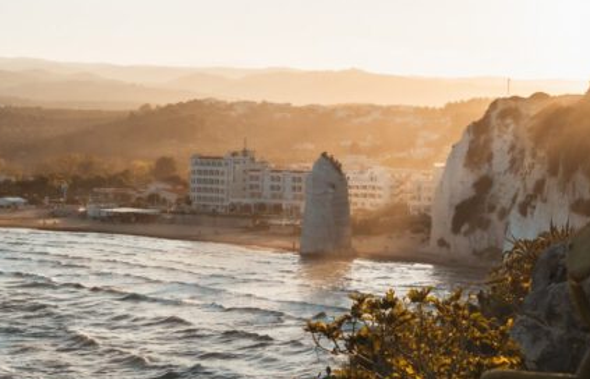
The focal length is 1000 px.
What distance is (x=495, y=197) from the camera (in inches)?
2796

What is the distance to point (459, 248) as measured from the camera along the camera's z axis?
74.7m

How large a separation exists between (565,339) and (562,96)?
2382 inches

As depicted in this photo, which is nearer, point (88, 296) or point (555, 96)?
point (88, 296)

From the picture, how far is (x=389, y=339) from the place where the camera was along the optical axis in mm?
10619

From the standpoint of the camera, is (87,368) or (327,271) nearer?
(87,368)

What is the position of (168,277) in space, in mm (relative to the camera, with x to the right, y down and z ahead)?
(-8209, 5735, 64986)

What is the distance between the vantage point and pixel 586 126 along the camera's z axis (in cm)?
5486

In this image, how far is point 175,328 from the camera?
148 feet

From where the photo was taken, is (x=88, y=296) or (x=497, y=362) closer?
(x=497, y=362)

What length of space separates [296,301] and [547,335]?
40.6 m

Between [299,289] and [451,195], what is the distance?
20.6 meters

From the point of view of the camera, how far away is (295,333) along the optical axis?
142 ft

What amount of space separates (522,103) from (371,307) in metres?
62.7

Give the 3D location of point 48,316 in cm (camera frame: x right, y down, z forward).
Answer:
(-1167, 604, 4763)

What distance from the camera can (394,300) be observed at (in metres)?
9.89

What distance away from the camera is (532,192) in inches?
2498

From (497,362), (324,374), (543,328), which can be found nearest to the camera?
(497,362)

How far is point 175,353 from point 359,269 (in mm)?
33111

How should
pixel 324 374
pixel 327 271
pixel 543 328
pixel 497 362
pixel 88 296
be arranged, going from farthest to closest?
1. pixel 327 271
2. pixel 88 296
3. pixel 324 374
4. pixel 543 328
5. pixel 497 362

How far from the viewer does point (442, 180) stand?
251 feet

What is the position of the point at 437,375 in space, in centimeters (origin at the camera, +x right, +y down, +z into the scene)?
(139, 182, 975)

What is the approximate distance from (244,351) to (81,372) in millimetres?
6815
